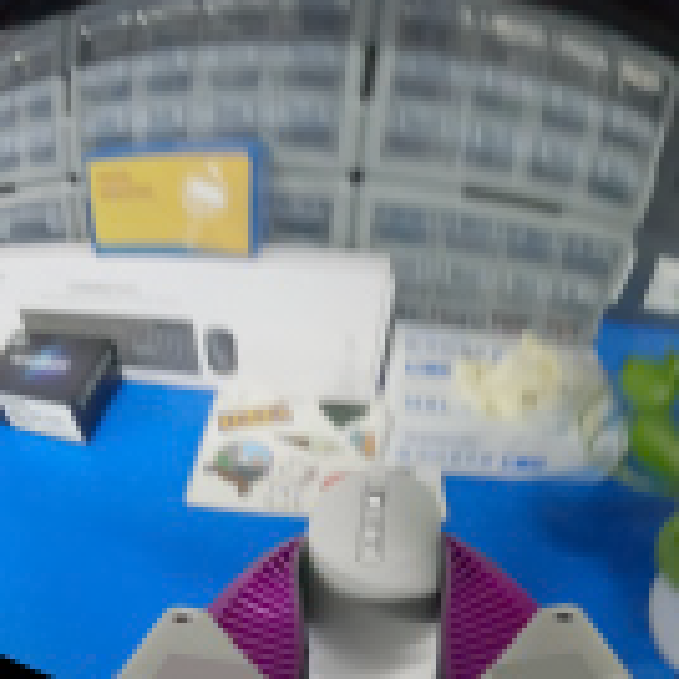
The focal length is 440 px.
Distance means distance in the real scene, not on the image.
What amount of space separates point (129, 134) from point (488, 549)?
1.549ft

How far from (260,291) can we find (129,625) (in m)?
0.279

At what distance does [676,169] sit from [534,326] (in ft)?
1.136

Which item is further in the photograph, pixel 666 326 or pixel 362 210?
pixel 666 326

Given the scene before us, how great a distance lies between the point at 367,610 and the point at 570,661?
0.229 ft

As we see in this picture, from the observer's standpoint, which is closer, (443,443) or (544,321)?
(443,443)

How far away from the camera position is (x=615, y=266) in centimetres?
38.7

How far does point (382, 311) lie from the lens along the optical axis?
36.2 centimetres

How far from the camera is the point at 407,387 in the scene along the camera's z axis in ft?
1.138

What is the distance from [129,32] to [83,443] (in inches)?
14.79

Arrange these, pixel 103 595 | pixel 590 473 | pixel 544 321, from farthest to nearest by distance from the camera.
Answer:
pixel 544 321 > pixel 590 473 > pixel 103 595

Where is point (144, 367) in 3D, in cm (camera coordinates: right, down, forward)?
(-19.6, 2.5, 41.5)

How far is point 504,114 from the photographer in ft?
1.043

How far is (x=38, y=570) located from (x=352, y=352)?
33.0 centimetres

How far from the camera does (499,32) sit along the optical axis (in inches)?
10.78

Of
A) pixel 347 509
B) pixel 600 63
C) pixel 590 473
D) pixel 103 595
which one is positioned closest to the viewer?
pixel 347 509

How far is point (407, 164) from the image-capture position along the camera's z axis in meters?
0.353

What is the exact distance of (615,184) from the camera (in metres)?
0.339

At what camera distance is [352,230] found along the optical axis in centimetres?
38.9

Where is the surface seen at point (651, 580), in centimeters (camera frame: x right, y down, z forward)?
(26.3, 20.1, 26.2)

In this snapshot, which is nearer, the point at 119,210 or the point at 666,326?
the point at 119,210

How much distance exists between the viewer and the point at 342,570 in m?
0.122

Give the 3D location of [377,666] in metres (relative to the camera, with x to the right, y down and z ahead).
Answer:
(0.012, 0.119, 0.129)
